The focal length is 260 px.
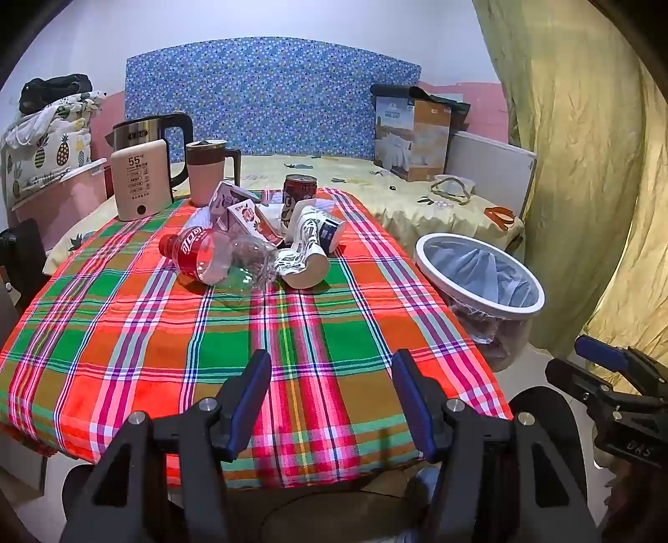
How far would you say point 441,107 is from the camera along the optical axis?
3.493 feet

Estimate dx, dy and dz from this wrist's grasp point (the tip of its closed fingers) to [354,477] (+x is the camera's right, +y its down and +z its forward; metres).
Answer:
(0.015, 0.084, 0.000)

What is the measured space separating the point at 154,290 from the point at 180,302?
0.158ft

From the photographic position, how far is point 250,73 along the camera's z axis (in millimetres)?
1032

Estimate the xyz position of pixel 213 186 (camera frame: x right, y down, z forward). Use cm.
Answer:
(-23.6, -20.7, 45.5)

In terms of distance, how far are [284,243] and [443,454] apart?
294mm

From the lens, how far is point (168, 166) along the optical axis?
43.9 centimetres

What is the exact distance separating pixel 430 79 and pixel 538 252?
1.40 metres

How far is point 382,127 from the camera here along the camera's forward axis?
1.33 metres

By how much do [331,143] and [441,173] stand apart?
2.324ft

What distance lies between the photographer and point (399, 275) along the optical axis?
1.027 feet

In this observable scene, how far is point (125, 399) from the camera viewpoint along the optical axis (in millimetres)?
133

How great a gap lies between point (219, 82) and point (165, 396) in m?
1.60

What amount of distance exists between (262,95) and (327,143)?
52.1cm

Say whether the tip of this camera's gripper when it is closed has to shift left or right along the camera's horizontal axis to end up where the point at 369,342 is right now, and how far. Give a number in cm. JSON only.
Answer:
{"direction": "right", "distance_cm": 3.3}

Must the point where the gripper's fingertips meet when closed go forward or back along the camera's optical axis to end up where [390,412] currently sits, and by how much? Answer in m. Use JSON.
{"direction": "forward", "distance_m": 0.030}

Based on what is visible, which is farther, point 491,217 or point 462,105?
point 462,105

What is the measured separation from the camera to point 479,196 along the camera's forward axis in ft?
3.84

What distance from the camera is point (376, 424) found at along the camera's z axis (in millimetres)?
152

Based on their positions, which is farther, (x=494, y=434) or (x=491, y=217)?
(x=491, y=217)

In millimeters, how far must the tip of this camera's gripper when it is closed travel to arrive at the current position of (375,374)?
75

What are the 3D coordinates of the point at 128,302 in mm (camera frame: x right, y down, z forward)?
(-219, 15, 216)

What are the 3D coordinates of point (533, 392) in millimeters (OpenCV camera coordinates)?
(275, 141, 247)

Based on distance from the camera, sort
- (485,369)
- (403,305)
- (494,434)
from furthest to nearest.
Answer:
1. (403,305)
2. (485,369)
3. (494,434)

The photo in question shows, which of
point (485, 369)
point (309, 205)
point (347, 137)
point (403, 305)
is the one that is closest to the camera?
point (485, 369)

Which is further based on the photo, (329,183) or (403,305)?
(329,183)

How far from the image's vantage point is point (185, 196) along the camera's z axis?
0.51 m
